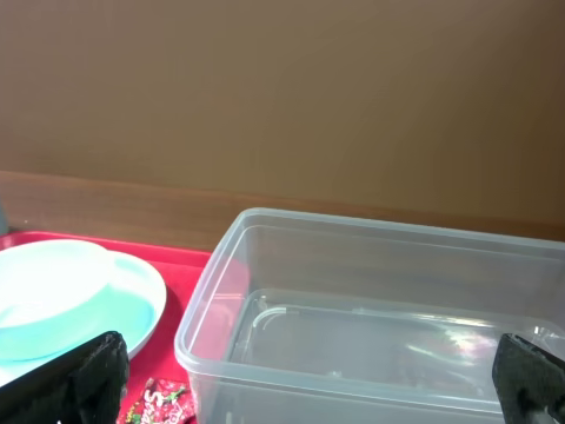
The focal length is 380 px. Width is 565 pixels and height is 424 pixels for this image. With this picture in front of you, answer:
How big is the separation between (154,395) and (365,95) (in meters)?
0.45

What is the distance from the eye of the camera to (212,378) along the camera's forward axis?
0.20 meters

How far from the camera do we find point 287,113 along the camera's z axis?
22.33 inches

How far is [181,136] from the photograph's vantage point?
23.65 inches

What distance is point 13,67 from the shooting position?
0.58 metres

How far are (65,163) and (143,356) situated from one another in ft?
1.47

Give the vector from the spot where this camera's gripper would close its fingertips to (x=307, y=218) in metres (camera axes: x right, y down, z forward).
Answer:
(0.016, -0.029, 0.244)

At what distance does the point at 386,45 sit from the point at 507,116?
0.21 m

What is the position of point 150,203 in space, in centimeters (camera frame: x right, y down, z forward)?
(-19.4, -1.3, 58.0)

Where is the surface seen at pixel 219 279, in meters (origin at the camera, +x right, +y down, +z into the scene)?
(-0.042, 0.046, 0.264)

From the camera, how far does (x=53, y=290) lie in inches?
15.17

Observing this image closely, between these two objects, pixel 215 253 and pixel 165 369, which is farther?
pixel 165 369

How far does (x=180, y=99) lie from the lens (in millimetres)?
576

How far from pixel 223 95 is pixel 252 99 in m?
0.04

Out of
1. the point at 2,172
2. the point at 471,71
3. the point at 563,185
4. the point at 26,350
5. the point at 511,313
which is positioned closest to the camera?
the point at 26,350

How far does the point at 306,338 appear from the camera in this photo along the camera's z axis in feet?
1.13

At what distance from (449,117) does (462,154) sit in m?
0.06

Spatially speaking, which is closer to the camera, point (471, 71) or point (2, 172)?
point (471, 71)

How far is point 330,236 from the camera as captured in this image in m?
0.34

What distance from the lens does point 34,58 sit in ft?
1.88

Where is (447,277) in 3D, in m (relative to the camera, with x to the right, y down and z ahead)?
(0.154, 0.061, 0.344)

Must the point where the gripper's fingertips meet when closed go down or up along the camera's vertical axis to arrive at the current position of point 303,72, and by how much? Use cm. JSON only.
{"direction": "up", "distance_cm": 23.2}

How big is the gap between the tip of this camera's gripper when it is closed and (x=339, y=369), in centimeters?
24.4

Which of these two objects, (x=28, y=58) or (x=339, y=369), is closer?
(x=339, y=369)

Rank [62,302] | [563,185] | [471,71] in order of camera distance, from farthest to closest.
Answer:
[563,185] > [471,71] > [62,302]

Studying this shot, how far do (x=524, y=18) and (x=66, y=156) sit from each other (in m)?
0.70

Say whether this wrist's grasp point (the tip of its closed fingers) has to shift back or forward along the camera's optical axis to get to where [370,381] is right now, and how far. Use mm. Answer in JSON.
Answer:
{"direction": "forward", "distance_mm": 211}
